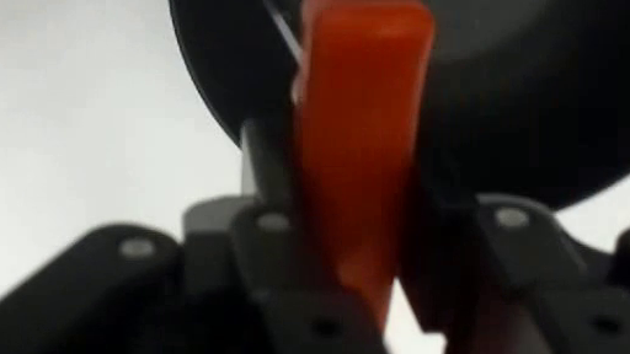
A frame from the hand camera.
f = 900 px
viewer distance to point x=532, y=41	36.2 cm
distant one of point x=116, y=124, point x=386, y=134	Point x=116, y=124
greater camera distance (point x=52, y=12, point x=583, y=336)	Point x=52, y=12
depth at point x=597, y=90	34.5 cm
